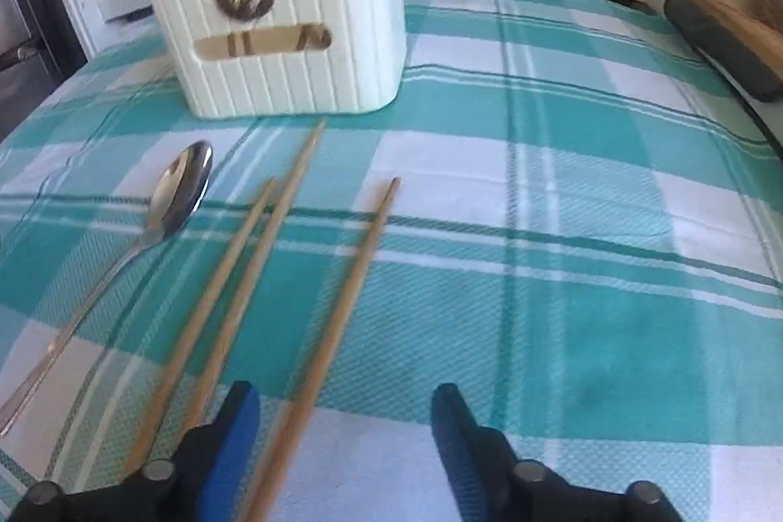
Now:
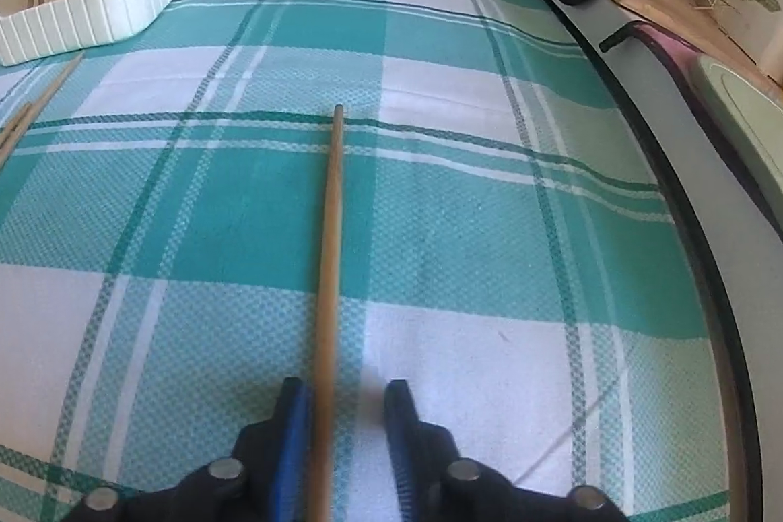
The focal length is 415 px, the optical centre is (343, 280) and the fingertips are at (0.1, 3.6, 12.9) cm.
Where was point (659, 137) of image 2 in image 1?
out of view
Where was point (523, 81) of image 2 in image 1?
[753, 198]
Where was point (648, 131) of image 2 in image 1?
out of view
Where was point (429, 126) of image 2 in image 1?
[714, 261]
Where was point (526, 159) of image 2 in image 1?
[776, 292]
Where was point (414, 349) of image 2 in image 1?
[738, 482]
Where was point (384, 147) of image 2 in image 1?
[695, 288]
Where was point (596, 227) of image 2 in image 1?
out of view
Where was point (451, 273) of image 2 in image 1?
[753, 412]
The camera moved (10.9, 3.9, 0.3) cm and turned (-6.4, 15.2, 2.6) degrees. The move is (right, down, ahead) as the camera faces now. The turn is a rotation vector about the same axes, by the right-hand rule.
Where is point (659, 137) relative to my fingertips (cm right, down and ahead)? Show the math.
In image 1: out of view, so can't triangulate
Estimated depth ≈ 19.4 cm
Right of the camera ≈ 20.0 cm
Down from the camera ≈ -9.0 cm
From the fingertips = (right, down, depth) − fingertips = (20.0, -9.0, 19.4) − (0.1, 3.6, 12.9) = (19.9, -12.6, 6.5) cm
Is that point where the fingertips would close? no
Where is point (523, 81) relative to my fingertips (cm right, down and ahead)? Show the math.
In image 1: (753, 198)
Lens distortion: large, but it has little effect on this depth
With the camera's turn undone = (753, 198) rotated by (6.4, -15.2, -2.6) degrees = (581, 155)
Parallax in y = 155 − 81 = 74 px
Pixels from centre = 155 − 280 = -125 px
Depth = (focal length × move down − pixels from centre × move ahead) ÷ parallax = (415 × 3.9 − (-125) × 0.3) ÷ 74 = (1618.5 − (-37.5)) ÷ 74 = 1656 ÷ 74 = 22.4 cm
Right of the camera ≈ 11.5 cm
Down from the camera ≈ -12.7 cm
From the fingertips = (right, down, depth) − fingertips = (11.5, -12.7, 22.4) − (0.1, 3.6, 12.9) = (11.4, -16.3, 9.5) cm
Is that point where the fingertips would close? no
